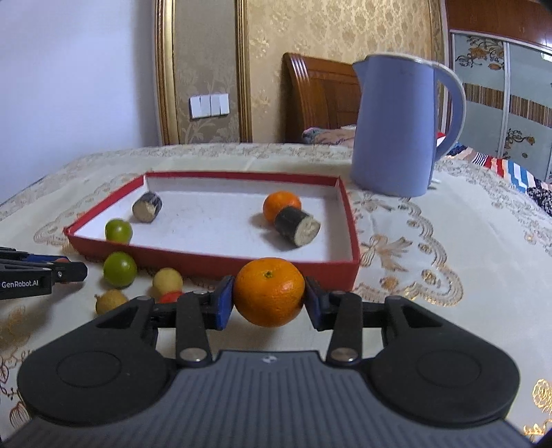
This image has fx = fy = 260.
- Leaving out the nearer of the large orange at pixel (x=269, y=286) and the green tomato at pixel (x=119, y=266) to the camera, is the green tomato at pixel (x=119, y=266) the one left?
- yes
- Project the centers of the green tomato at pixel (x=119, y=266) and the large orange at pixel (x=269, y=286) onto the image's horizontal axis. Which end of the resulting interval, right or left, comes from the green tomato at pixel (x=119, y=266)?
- left
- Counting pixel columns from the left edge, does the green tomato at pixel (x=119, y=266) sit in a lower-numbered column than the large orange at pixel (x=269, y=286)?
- yes
